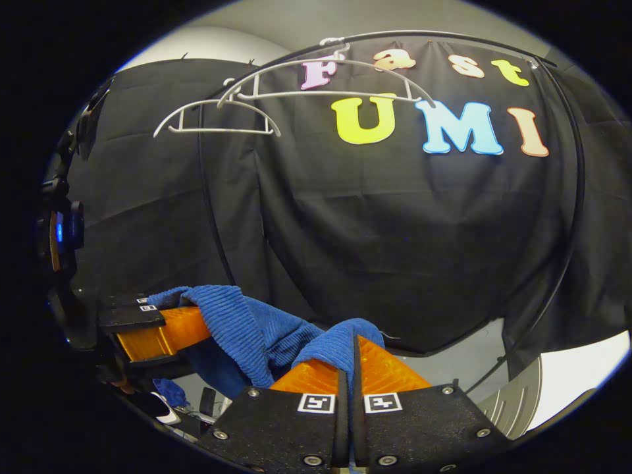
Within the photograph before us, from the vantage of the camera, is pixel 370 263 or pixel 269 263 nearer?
pixel 370 263

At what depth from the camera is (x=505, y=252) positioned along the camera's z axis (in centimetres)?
67.2

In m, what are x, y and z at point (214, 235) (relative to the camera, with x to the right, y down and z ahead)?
(-0.340, -0.007, 0.644)

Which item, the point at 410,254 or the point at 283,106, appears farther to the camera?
the point at 283,106

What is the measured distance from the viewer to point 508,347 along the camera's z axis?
25.78 inches

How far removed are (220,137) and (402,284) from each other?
4.344 ft

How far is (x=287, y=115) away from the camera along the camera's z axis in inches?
40.88

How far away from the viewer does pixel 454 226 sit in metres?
0.72

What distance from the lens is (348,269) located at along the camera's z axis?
1.00 meters

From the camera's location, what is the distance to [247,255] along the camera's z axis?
45.04 inches

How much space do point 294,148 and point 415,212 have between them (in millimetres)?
735

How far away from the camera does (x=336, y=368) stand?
0.328 feet

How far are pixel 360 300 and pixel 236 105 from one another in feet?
4.98

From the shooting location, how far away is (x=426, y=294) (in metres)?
0.86

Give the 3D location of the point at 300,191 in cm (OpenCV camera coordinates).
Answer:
(-8.4, -26.5, 105.7)

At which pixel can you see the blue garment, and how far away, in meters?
[243, 323], 0.168 meters

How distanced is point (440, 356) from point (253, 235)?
1304 mm

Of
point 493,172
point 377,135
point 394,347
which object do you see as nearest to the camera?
point 493,172
